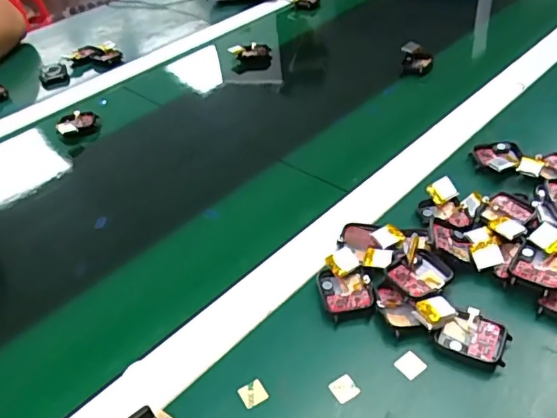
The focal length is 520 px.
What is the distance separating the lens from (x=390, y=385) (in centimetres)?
33.7

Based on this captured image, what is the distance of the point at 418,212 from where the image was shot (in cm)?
45.1

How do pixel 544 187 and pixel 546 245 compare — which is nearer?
pixel 546 245

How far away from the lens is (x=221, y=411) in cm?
33.3

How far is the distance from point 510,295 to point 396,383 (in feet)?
0.365

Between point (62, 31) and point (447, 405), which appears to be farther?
point (62, 31)

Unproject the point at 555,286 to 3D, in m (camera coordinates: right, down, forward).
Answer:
(0.191, 0.054, 0.360)

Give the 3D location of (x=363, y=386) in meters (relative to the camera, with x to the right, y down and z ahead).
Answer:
(0.055, 0.115, 0.338)

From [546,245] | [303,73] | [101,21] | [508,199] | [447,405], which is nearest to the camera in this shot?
[447,405]

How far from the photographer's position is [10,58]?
2.804 feet

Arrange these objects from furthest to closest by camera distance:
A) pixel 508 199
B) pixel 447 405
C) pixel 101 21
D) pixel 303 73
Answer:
pixel 303 73 → pixel 101 21 → pixel 508 199 → pixel 447 405

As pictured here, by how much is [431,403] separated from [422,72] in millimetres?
461

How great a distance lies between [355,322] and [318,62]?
1118mm

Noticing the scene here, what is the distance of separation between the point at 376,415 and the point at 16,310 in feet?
2.687

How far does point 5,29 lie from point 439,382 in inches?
33.37

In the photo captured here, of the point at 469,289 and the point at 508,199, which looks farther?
the point at 508,199

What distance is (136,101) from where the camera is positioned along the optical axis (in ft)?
2.271

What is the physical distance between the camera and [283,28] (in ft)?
3.005

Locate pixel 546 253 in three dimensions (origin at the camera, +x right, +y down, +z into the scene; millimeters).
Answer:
(195, 33, 380)

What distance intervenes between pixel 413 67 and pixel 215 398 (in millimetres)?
499

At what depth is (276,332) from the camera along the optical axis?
37.4 cm

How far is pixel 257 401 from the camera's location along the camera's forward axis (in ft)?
1.101

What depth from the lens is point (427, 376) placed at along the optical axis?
33.9 cm
